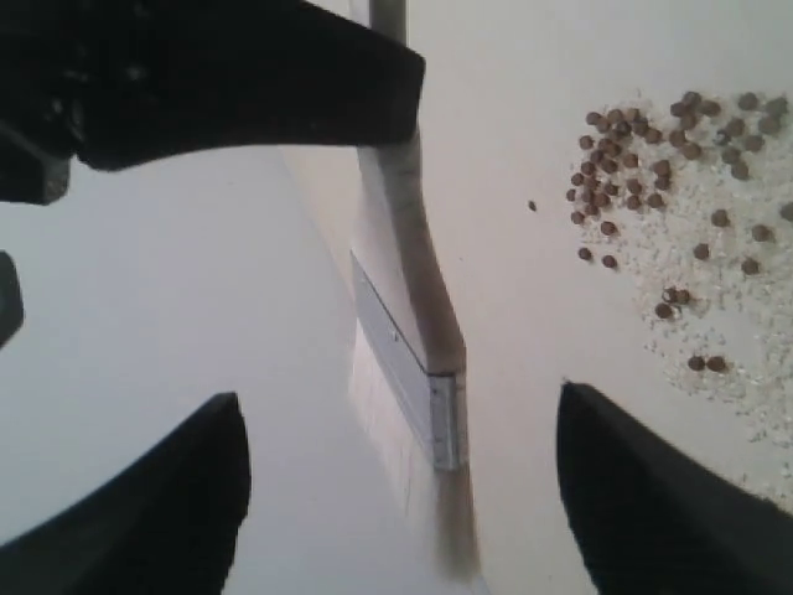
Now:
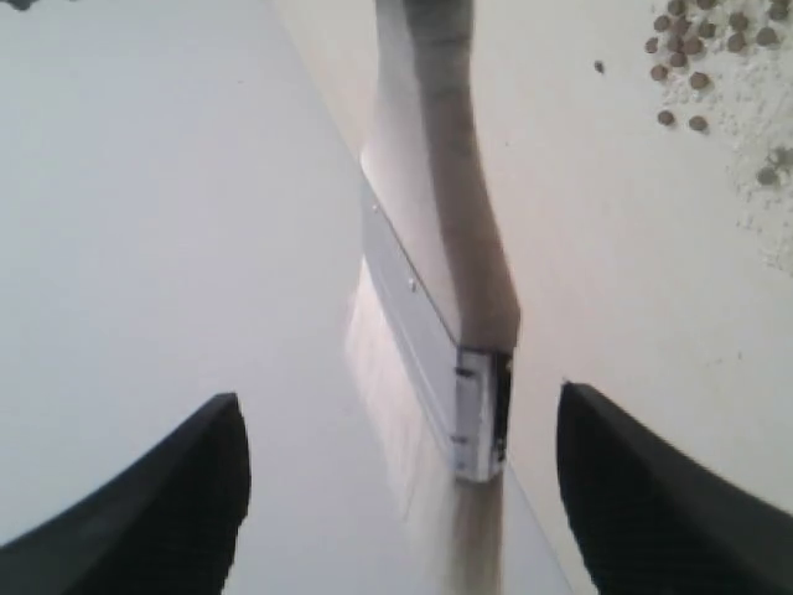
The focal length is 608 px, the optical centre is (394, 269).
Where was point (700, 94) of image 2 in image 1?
[610, 239]
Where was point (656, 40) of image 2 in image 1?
[574, 191]
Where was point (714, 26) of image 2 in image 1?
[616, 187]
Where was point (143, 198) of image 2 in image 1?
[131, 292]
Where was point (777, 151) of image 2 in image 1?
[670, 291]
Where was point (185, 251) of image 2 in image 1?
[167, 341]
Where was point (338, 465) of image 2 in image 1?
[303, 554]
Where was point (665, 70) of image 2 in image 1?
[582, 215]
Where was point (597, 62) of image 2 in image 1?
[531, 202]
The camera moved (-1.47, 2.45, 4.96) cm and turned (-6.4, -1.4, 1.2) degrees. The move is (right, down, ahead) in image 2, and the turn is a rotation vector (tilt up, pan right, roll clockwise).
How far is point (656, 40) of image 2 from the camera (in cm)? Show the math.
In image 1: (574, 191)
Lens distortion: small
With the camera's turn undone = (574, 191) rotated by (6.4, 1.4, -1.2) degrees = (592, 116)
Parallax in y = 116 - 40 = 76 px
Pixels from centre = 116 - 269 = -153 px
Depth = (focal length * move down - pixels from centre * move ahead) / parallax = (608 * 2.45 - (-153) * 4.96) / 76 = (1489.6 - (-758.88)) / 76 = 2248.48 / 76 = 29.6 cm
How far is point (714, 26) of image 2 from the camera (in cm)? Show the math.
In image 1: (616, 187)
Lens distortion: small
With the camera's turn undone = (616, 187) rotated by (6.4, 1.4, -1.2) degrees = (636, 110)
Parallax in y = 110 - 26 = 84 px
Pixels from centre = 110 - 269 = -159 px
Depth = (focal length * move down - pixels from centre * move ahead) / parallax = (608 * 2.45 - (-159) * 4.96) / 84 = (1489.6 - (-788.64)) / 84 = 2278.24 / 84 = 27.1 cm
